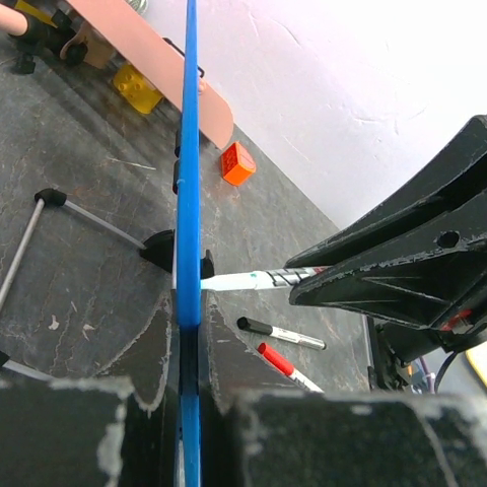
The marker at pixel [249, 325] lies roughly 0.28 m from the fingertips.
